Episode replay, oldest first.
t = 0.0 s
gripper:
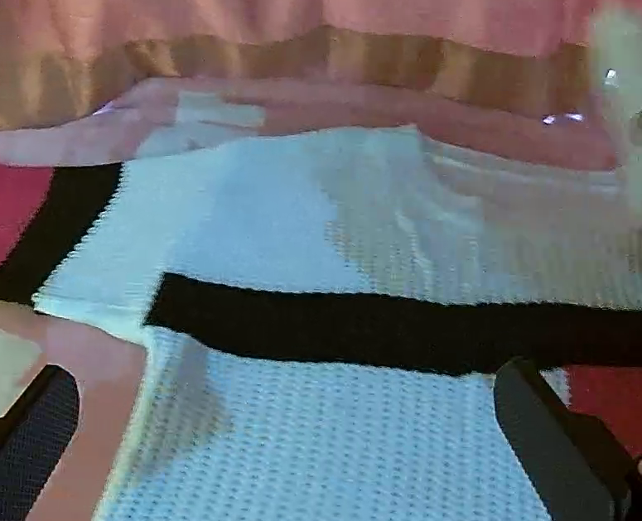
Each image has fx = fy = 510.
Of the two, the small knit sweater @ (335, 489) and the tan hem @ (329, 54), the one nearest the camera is the small knit sweater.
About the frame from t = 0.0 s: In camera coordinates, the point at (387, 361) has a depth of 266 mm.
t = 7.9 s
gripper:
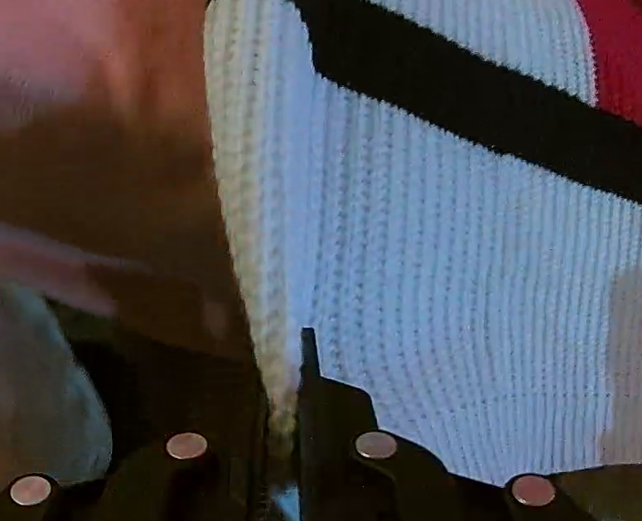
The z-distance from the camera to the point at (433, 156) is 165 mm.
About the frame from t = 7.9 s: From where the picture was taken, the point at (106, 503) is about 66 mm away.
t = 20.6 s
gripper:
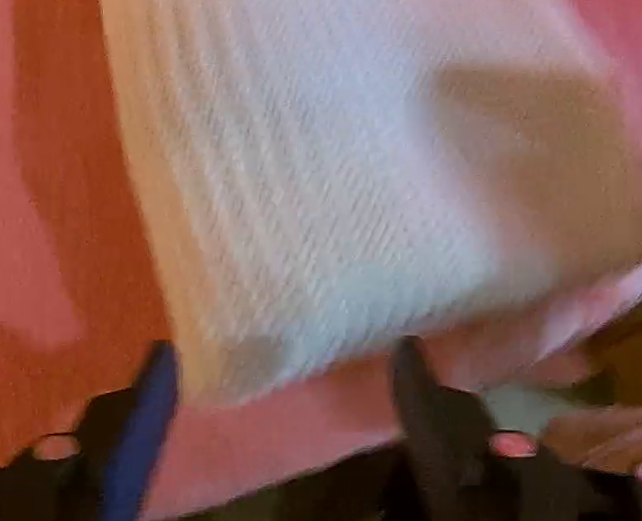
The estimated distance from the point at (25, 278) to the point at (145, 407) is 122 mm.
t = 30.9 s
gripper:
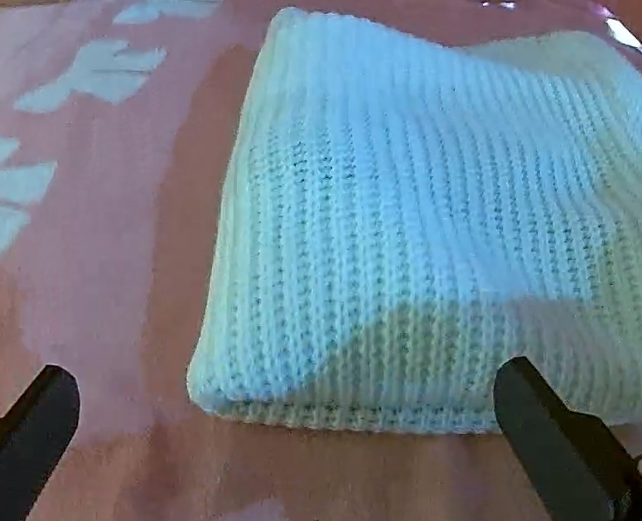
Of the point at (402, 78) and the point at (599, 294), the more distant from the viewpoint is the point at (402, 78).
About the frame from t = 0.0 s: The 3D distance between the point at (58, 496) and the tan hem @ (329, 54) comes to 364 mm.
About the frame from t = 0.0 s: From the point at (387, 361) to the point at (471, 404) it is 50 mm.
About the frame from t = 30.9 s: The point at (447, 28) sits 421 mm from the camera.
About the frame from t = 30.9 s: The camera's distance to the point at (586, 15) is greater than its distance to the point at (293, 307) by 300 mm.
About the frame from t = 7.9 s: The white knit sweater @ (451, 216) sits 165 mm from the camera.
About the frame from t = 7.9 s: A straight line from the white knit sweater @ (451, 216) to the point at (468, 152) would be 25 mm long.
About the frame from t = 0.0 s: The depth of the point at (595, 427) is 79 mm.
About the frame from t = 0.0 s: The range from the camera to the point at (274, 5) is 354 mm.
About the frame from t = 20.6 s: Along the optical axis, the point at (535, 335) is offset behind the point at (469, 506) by 184 mm.
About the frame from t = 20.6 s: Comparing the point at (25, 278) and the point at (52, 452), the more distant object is the point at (25, 278).
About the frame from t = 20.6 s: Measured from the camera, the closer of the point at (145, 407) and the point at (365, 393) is the point at (145, 407).
